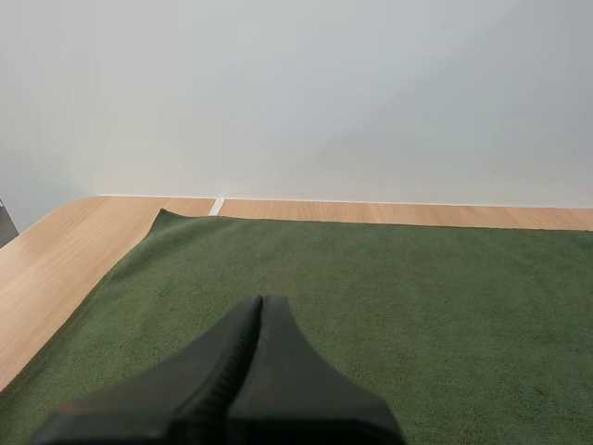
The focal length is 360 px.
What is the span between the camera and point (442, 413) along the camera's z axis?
227 mm

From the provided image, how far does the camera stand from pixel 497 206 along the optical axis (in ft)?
1.578

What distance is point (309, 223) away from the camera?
0.436 metres

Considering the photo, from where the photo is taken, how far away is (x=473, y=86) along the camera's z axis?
40.7cm

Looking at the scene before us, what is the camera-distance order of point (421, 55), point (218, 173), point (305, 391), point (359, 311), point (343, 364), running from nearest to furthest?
point (305, 391) < point (343, 364) < point (359, 311) < point (421, 55) < point (218, 173)

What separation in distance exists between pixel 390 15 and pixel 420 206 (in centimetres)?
23.3

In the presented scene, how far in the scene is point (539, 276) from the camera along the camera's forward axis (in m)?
0.351

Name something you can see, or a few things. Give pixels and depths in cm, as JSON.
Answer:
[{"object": "towel", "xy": [417, 297], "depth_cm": 32.1}]

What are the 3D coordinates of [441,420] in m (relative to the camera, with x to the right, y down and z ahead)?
(0.087, 0.125, 0.223)

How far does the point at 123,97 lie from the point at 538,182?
53.5 cm

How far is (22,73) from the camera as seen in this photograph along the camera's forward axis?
43.1 cm

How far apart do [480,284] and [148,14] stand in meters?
0.439

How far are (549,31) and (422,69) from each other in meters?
0.131

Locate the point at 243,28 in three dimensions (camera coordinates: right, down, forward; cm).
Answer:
(-6.5, -20.9, 38.9)

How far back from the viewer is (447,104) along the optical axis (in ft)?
1.375

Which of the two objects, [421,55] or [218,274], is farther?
[421,55]

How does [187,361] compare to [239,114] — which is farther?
[239,114]

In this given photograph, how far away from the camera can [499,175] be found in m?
0.460
